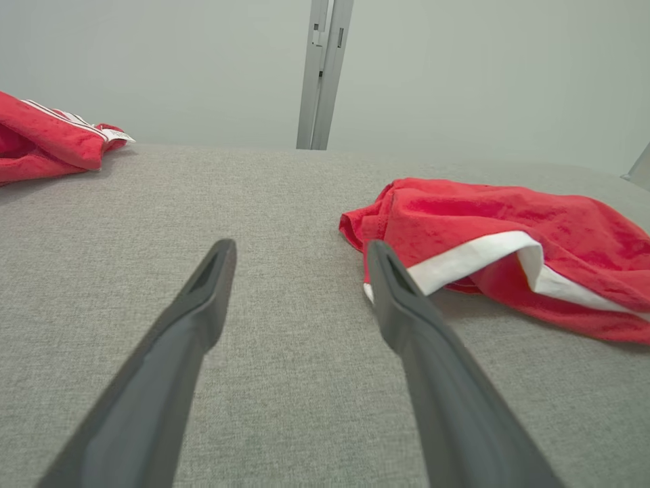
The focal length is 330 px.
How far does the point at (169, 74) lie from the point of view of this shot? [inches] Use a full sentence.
The scene depth at the point at (169, 74) is 23.9 inches.
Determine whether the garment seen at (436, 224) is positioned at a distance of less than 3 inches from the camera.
no
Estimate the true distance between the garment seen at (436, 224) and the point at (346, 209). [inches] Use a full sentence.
The real-world distance between the garment seen at (436, 224) and the point at (346, 209) is approximately 5.3 inches.
